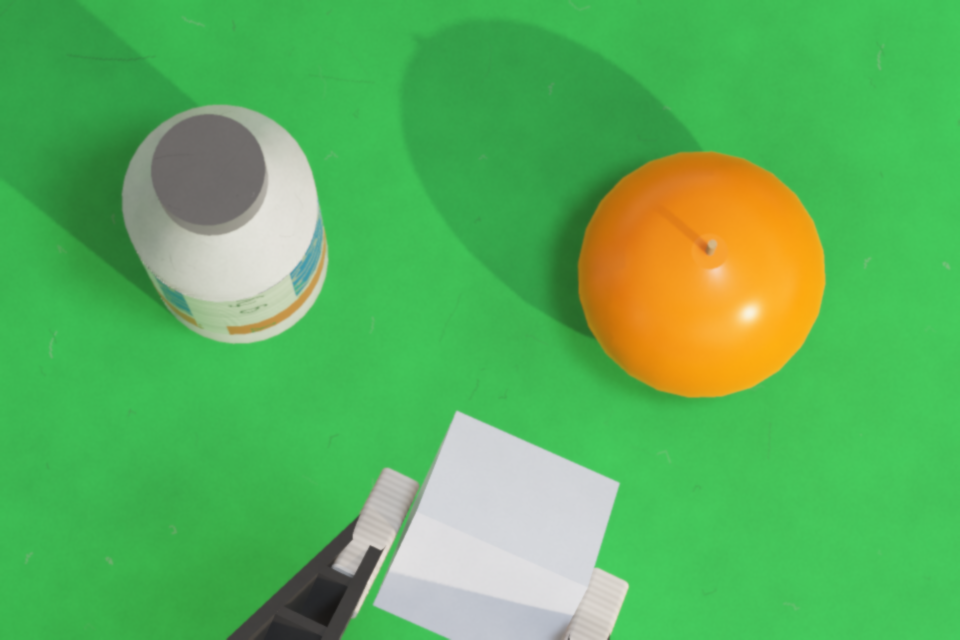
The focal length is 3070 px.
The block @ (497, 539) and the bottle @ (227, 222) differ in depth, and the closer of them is the block.
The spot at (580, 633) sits 0.666 m from the camera.
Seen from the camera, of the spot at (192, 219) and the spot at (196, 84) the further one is the spot at (196, 84).
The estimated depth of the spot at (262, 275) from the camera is 0.832 m.
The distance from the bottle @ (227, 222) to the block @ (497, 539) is 0.168 m.
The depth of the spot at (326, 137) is 0.923 m.
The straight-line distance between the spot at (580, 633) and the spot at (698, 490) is 0.243 m.
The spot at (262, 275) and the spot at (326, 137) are 0.101 m apart.
